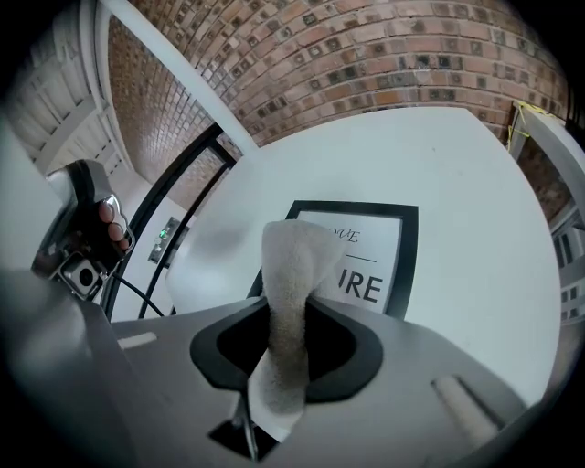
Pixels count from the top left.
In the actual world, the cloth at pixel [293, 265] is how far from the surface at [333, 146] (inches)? 10.3 inches
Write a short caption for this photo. Gripper holding a cloth above a framed sign
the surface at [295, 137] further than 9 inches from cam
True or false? true
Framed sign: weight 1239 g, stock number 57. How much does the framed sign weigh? 1239 g
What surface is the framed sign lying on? A smooth white tabletop
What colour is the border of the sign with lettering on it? The sign's border is black.
